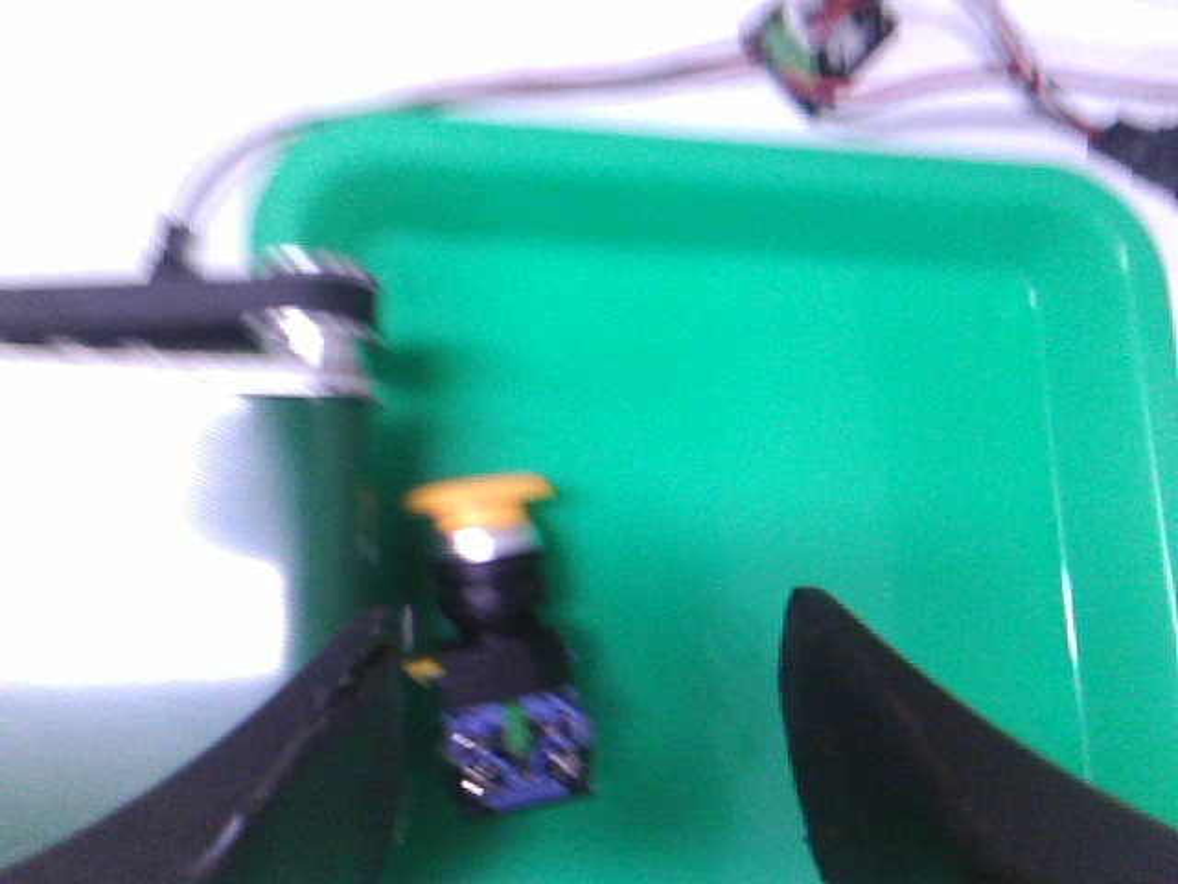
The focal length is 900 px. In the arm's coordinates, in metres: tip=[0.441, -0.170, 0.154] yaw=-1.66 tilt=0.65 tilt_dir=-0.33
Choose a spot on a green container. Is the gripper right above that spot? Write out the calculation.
Green container: pixel (873, 378)
Going straight down, the gripper lands at: (524, 671)
Error right in the image ≈ 0.113 m
Error up in the image ≈ 0.084 m
Image right, in the arm's axes = (cos(yaw), sin(yaw)) = (cos(-1.66), sin(-1.66)) = (-0.089, -0.996)
Image up, in the arm's axes = (-sin(yaw), cos(yaw)) = (0.996, -0.089)
Move = error right × image right + error up × image up = 0.113 × (-0.089, -0.996) + 0.084 × (0.996, -0.089) = (0.074, -0.120) m
Goal = tip + move = (0.441, -0.170) + (0.074, -0.120) = (0.515, -0.290) m
Distance to move = √(0.074² + (-0.120)²) = 0.141 m
Lined up (within 0.02 m)? 0.141 ≥ 0.02, so no
